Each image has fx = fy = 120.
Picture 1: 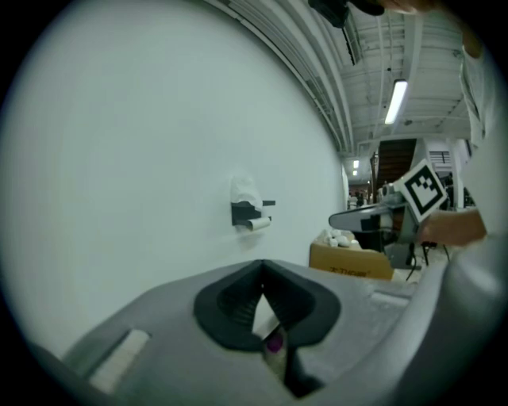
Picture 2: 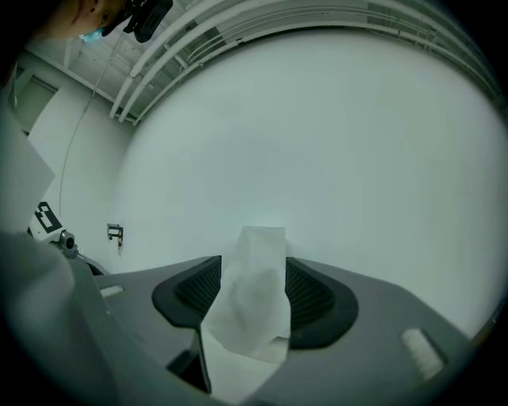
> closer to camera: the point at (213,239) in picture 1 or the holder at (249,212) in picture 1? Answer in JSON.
{"result": "point at (213,239) in picture 1"}
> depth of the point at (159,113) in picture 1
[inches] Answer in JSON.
{"result_in": 9.6}
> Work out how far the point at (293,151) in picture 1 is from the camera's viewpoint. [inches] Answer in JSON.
{"result_in": 33.0}
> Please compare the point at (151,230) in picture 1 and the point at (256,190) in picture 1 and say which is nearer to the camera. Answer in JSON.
{"result": "point at (151,230) in picture 1"}
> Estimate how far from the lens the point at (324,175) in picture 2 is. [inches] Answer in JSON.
{"result_in": 7.3}
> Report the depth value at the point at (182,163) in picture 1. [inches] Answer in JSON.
{"result_in": 12.3}
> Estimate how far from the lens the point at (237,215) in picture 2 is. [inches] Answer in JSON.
{"result_in": 9.3}
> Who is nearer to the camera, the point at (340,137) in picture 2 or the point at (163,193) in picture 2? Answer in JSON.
{"result": "point at (340,137) in picture 2"}
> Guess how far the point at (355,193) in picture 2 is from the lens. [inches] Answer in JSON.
{"result_in": 6.3}
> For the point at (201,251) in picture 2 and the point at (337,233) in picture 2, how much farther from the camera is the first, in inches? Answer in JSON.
{"result_in": 3.6}
